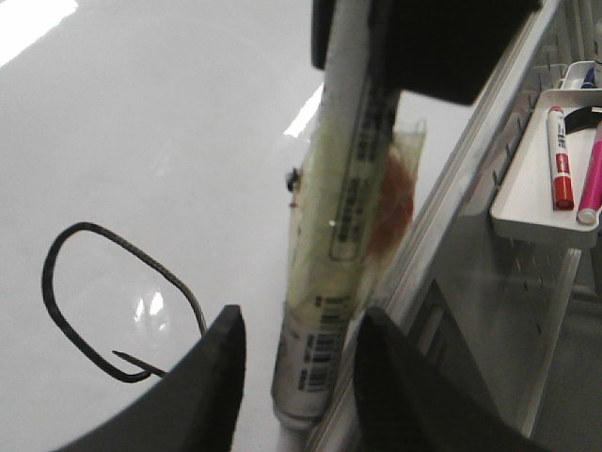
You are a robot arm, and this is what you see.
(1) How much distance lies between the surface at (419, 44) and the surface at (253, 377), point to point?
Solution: 16.5cm
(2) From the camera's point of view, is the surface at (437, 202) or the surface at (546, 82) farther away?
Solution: the surface at (546, 82)
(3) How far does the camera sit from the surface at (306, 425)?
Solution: 10.9cm
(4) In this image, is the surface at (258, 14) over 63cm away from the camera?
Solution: no
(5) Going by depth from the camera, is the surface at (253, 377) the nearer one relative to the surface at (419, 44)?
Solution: no
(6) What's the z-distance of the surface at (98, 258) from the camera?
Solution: 19.3cm
